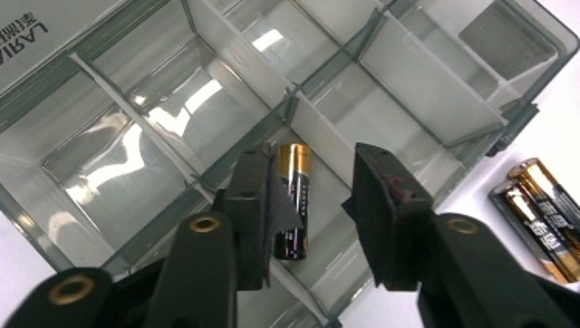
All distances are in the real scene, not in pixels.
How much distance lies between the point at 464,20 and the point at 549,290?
0.142 meters

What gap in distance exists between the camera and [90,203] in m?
0.146

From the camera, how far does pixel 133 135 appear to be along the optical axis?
0.153m

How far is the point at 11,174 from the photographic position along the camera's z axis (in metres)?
0.121

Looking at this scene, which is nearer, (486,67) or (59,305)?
(59,305)

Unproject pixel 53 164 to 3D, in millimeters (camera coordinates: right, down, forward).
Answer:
(-106, 0, 147)

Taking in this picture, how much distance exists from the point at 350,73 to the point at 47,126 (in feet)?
0.475

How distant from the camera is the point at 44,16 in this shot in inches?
5.44

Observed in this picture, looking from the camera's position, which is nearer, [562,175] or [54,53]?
[54,53]

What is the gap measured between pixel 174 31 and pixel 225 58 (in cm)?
3.0

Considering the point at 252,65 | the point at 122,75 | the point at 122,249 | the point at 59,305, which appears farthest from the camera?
the point at 122,75

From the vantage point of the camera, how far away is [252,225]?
74 millimetres

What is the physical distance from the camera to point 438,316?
0.066m

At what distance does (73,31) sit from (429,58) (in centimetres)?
14.7

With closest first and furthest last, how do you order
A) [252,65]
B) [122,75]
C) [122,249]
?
1. [122,249]
2. [252,65]
3. [122,75]

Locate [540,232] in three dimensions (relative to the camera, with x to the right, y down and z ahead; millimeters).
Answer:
(111, 30, 151)

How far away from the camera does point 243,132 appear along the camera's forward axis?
0.157 m

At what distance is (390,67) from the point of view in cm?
15.1

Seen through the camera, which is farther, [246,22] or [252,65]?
[246,22]

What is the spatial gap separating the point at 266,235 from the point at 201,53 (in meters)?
0.113

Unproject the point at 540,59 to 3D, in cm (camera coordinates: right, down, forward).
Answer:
(11.0, -4.6, 14.8)

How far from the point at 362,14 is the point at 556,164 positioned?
12.4 cm

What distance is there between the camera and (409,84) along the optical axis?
15.0 cm
